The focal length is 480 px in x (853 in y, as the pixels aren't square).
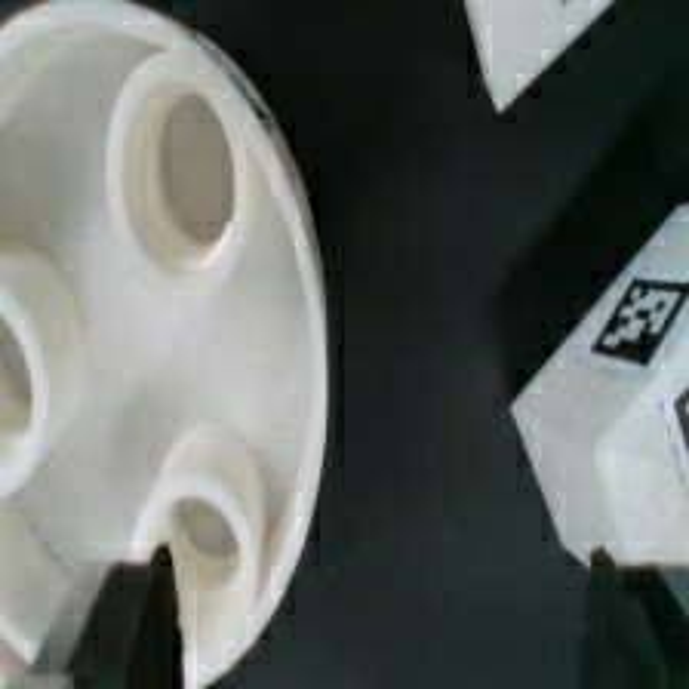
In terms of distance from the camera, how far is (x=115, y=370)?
0.136m

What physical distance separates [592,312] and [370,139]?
7.7 cm

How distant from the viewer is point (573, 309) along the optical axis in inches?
6.10

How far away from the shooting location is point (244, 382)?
13.9 centimetres

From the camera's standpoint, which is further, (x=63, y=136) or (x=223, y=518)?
(x=223, y=518)

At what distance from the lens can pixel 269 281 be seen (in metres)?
0.134

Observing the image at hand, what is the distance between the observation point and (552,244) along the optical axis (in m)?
0.152

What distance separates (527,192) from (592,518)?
2.23 inches

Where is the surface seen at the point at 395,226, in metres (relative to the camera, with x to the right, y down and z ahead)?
(0.014, -0.019, 0.148)

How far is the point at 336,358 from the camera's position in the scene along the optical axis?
0.153 m

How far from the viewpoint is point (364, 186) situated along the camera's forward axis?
145 millimetres

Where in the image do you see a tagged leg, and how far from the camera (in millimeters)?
[632, 401], 125 millimeters

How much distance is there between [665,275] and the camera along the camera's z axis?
140 mm

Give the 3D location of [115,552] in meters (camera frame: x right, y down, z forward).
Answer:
(-0.069, 0.035, 0.144)

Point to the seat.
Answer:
[124, 309]

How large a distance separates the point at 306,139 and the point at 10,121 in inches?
3.00

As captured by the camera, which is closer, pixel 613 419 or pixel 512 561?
pixel 613 419

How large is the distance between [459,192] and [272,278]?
0.059m

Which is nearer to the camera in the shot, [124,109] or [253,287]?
[124,109]
